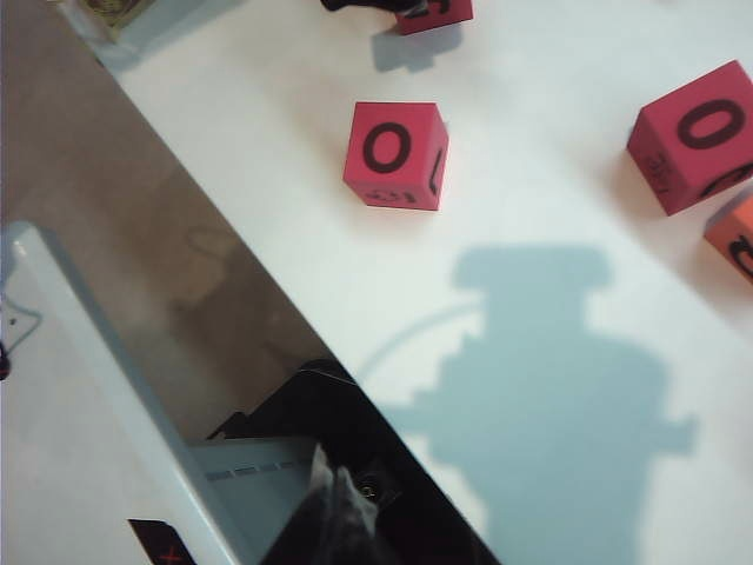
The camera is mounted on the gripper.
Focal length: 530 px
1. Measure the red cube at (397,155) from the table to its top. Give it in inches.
Approx. 2.0 inches.
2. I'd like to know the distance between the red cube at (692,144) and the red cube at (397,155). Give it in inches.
Approx. 6.0 inches.
